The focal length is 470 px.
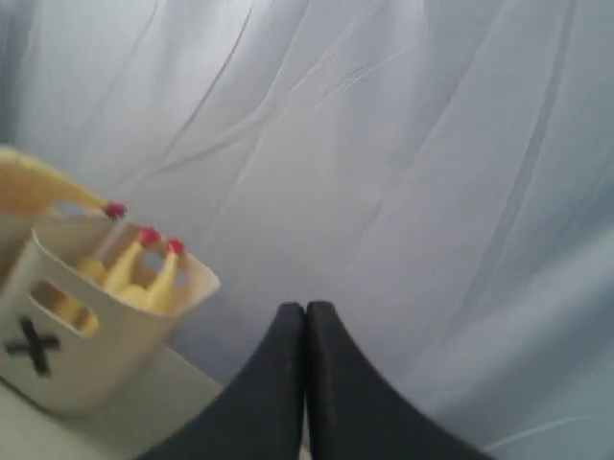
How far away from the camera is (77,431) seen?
46.7 centimetres

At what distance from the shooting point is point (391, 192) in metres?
0.79

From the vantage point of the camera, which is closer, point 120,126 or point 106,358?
point 106,358

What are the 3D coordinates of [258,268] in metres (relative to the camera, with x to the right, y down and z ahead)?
(-0.082, 0.103, 0.826)

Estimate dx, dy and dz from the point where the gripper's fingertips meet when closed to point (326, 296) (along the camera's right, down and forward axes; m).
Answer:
(0.037, 0.117, 0.691)

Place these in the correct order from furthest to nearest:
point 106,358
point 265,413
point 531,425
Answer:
point 531,425
point 106,358
point 265,413

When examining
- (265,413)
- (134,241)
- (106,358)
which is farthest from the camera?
(134,241)

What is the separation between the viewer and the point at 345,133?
801mm

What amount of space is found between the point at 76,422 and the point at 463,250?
0.59 metres

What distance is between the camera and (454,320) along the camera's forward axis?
2.572 feet

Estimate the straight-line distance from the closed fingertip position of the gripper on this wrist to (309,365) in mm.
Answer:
26

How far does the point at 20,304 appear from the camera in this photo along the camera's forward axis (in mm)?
455

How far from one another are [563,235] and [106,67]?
2.723 feet

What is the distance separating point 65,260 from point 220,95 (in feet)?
1.28

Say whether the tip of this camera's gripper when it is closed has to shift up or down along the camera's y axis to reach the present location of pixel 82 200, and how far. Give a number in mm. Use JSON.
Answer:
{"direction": "up", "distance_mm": 44}

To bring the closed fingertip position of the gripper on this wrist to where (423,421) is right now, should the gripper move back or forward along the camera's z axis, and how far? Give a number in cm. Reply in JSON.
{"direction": "back", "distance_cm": 5.2}

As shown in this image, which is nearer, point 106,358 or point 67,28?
point 106,358

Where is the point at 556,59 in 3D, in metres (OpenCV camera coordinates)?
(0.394, -0.235, 0.748)

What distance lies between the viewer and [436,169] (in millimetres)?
783

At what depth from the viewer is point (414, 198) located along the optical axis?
789 millimetres

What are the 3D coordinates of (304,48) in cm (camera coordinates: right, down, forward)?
(-0.1, -27.5, 80.8)

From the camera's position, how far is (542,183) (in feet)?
2.49

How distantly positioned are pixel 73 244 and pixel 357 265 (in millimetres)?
437

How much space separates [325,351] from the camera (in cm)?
9.0

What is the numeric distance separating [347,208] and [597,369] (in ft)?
1.53

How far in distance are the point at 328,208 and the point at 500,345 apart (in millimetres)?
358

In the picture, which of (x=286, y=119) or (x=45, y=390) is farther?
(x=286, y=119)
